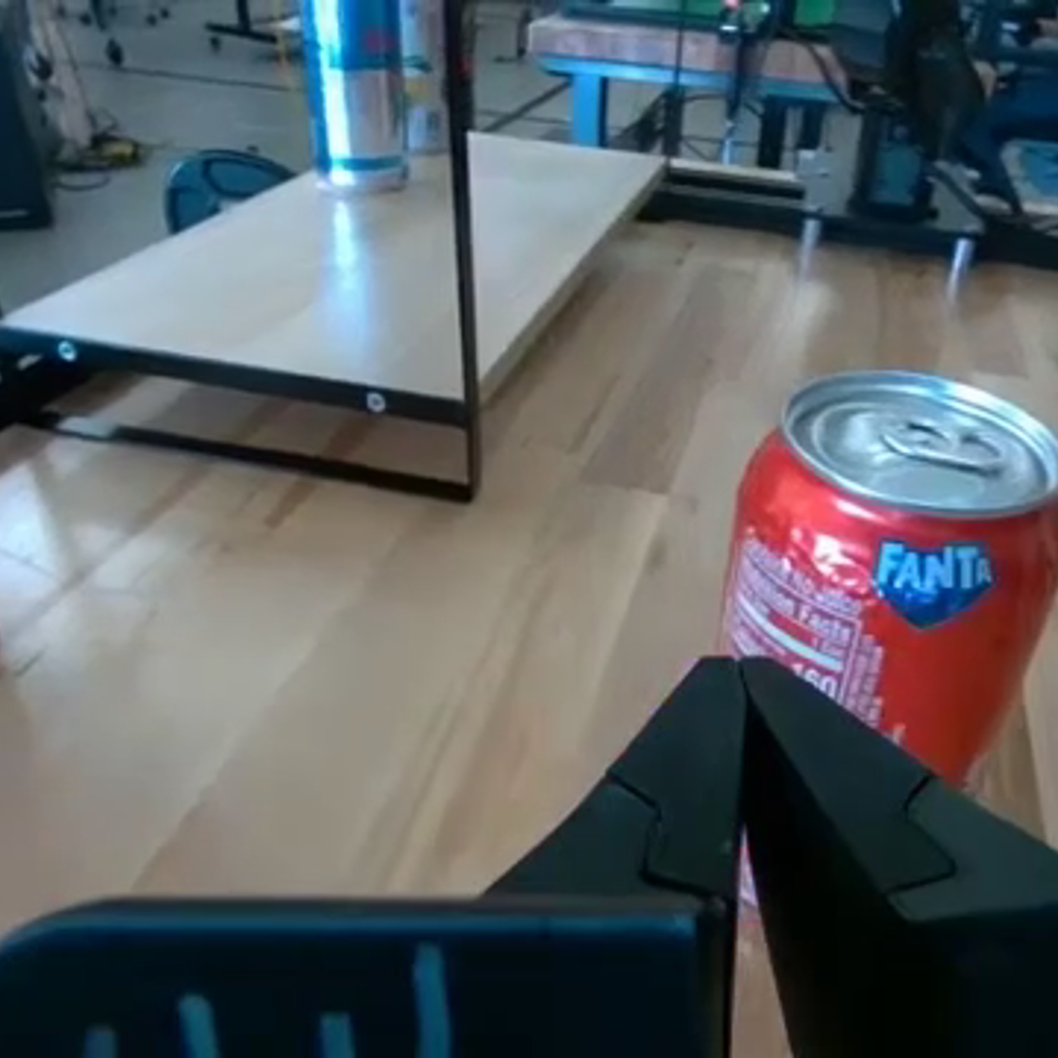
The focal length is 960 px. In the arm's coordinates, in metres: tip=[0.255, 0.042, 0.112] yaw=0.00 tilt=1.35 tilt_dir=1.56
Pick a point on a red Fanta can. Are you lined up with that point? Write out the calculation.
Red Fanta can: at (891, 592)
Going straight down, the gripper lands: below the image
Offset right in the image ≈ 0.032 m
Offset up in the image ≈ 0.052 m
Image right, in the arm's axes = (cos(yaw), sin(yaw)) = (cos(0.00), sin(0.00)) = (1.000, 0.000)
Image up, in the arm's axes = (-sin(yaw), cos(yaw)) = (0.000, 1.000)
Move = offset right × image right + offset up × image up = 0.032 × (1.000, 0.000) + 0.052 × (0.000, 1.000) = (0.032, 0.052) m
Goal = tip + move = (0.255, 0.042) + (0.032, 0.052) = (0.287, 0.094) m
Length of the move = √(0.032² + 0.052²) = 0.061 m
Lined up (within 0.02 m)? 0.061 ≥ 0.02, so no
